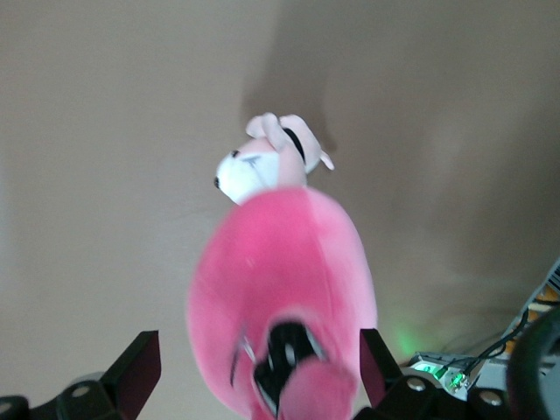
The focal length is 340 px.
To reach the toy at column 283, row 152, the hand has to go right.
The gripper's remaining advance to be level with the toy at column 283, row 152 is 9.8 inches.
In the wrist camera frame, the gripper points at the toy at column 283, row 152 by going up.
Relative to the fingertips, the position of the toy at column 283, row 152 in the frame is higher.
